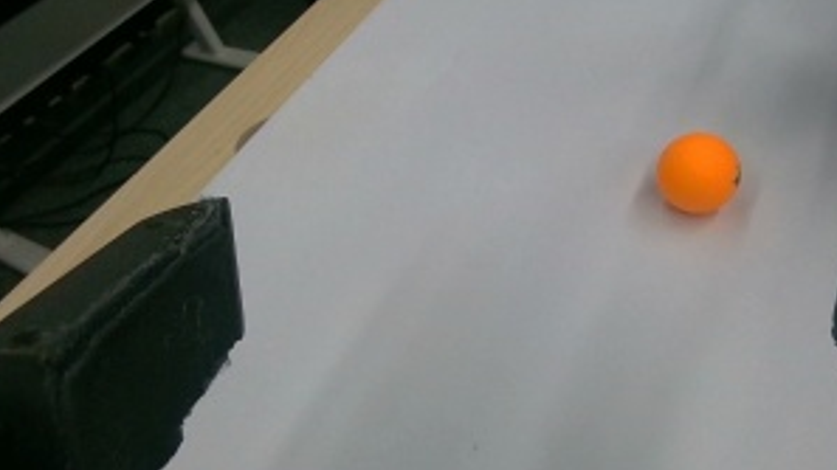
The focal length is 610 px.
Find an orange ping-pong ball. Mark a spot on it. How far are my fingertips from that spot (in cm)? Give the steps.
Where the fingertips would meet: at (534, 220), depth ≈ 11.4 cm
Orange ping-pong ball: at (700, 159), depth ≈ 29.2 cm
Ahead = object depth - fingertip depth = 29.2 - 11.4 = 17.8 cm
Right of the fingertips ≈ 9.4 cm
Down from the fingertips ≈ -1.8 cm
Total distance = sqrt(ahead^2 + right^2 + down^2) = sqrt(17.8^2 + 9.4^2 + (-1.8)^2) = 20.2 cm
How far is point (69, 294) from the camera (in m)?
0.061
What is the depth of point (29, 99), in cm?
175.7
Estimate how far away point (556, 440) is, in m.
0.255
